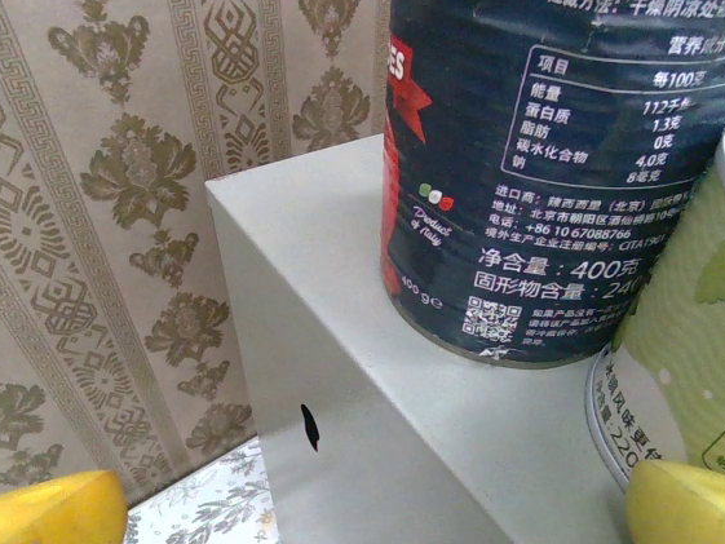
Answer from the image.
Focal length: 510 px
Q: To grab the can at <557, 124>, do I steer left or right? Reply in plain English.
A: Aligning the TCP with the can at <557, 124> requires a shift to the right.
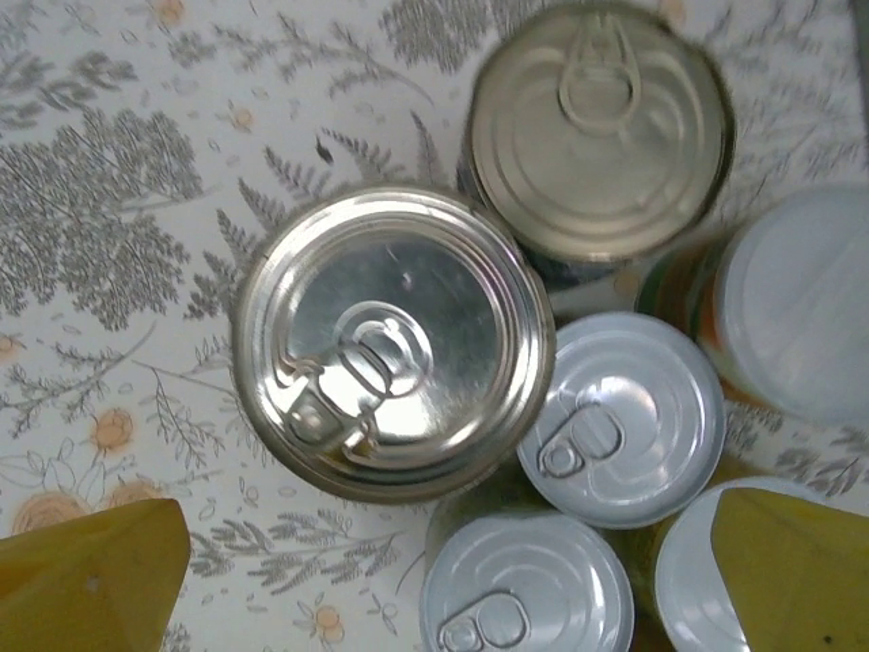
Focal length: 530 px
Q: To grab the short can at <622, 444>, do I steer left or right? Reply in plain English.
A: Aligning the TCP with the short can at <622, 444> requires a shift to the right.
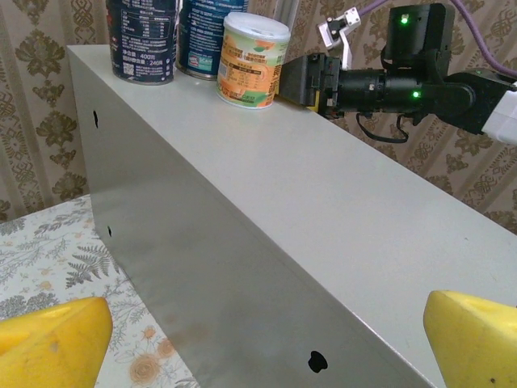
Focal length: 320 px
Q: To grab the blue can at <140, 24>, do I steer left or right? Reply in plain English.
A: Aligning the TCP with the blue can at <140, 24> requires a shift to the left.
